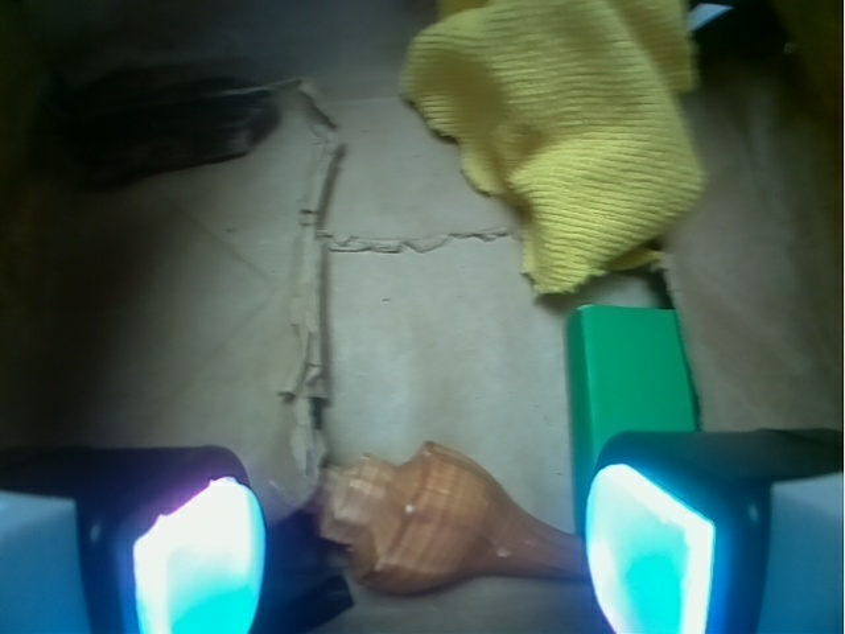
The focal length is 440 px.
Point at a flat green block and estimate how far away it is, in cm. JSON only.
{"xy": [631, 377], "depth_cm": 11.4}
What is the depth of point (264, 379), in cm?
12.4
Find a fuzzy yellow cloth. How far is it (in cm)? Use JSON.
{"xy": [568, 131], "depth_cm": 12.1}
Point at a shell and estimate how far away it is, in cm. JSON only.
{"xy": [435, 521], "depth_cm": 9.0}
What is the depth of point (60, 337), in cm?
12.9
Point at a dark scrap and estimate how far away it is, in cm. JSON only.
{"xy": [145, 126], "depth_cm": 13.8}
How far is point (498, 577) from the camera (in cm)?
10.6
